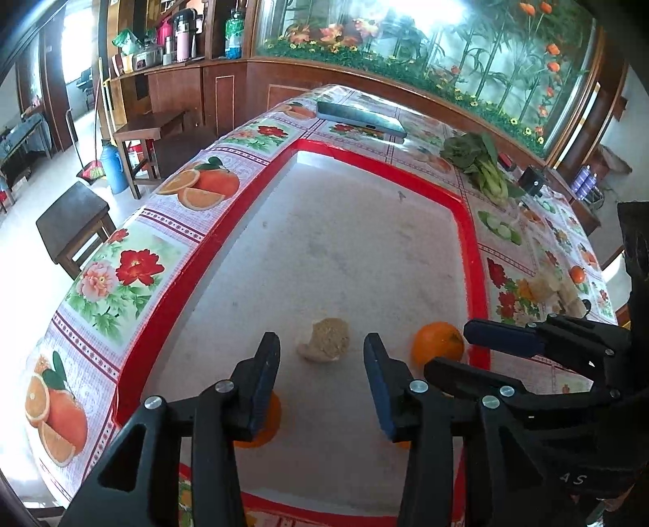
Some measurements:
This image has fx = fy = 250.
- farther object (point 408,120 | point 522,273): Point 408,120
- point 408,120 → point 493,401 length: 55.4 centimeters
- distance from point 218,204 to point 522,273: 35.1 centimeters
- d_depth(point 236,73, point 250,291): 76.3 centimeters
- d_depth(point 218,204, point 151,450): 15.8 centimeters
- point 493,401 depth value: 6.2 centimeters
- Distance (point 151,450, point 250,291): 12.6 centimeters
